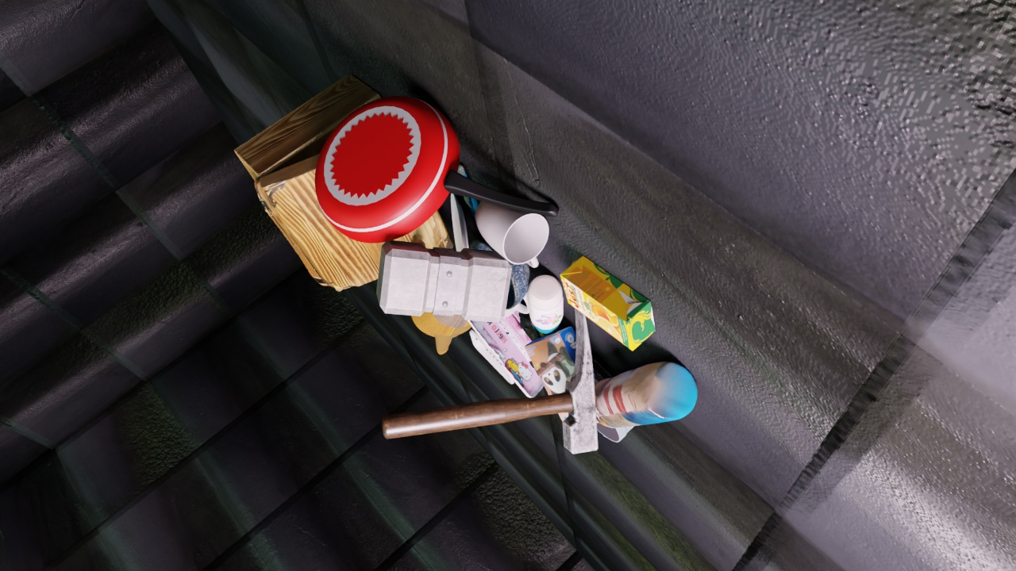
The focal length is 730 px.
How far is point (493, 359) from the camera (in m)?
1.500
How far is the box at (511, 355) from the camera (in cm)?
129.3
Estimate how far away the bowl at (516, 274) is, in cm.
107.6
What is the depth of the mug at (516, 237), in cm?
96.4
